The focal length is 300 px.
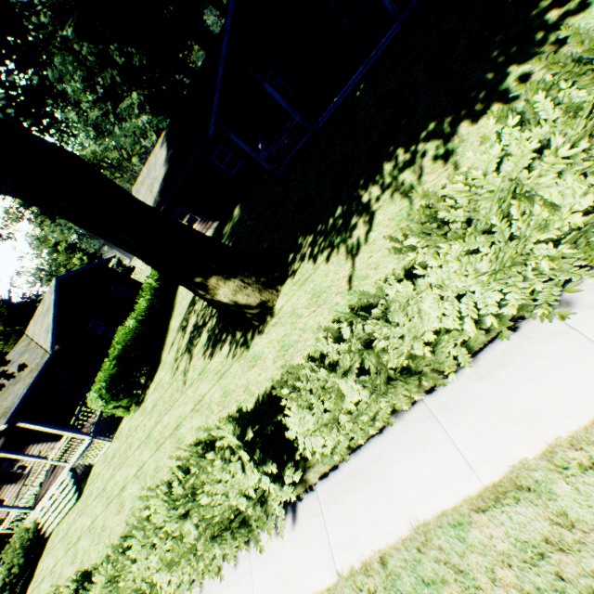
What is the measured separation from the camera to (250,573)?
486cm

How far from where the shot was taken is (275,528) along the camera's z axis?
16.0ft

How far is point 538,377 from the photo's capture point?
3172 millimetres

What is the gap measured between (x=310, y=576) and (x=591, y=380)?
165 inches

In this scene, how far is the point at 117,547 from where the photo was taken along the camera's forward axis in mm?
6633

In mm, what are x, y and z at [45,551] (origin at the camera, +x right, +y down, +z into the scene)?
(-13316, 13464, 15695)

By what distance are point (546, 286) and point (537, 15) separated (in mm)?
6490

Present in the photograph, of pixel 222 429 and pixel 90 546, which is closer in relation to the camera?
pixel 222 429

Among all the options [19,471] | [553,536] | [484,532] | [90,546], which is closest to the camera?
[553,536]

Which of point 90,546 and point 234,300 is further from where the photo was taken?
point 90,546

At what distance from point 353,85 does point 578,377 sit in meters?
13.4

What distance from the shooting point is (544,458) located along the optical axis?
9.34 ft

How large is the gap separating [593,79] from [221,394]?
9.32m

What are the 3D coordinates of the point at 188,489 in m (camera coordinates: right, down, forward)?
(-1.98, 3.53, 5.44)

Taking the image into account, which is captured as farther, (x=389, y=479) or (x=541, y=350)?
(x=389, y=479)

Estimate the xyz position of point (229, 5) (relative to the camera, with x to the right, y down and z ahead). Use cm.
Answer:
(-233, -1011, 1029)

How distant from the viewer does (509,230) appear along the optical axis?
3.51 meters

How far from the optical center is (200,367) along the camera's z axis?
36.3 feet

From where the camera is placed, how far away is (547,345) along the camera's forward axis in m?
3.24

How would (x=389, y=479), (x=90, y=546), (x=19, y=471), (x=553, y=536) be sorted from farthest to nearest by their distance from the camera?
1. (x=19, y=471)
2. (x=90, y=546)
3. (x=389, y=479)
4. (x=553, y=536)

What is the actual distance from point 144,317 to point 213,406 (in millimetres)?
11793

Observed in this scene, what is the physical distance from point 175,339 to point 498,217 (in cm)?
1523

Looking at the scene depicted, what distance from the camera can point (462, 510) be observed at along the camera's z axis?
3.14m
